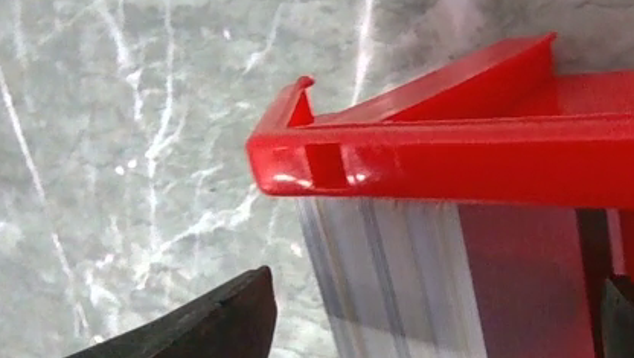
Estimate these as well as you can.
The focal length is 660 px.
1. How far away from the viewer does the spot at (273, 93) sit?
21.6 cm or so.
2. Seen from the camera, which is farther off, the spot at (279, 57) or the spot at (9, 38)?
The spot at (9, 38), by depth.
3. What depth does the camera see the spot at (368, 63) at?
That's 18.7 cm.
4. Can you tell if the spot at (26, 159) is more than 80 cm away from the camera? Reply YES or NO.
NO
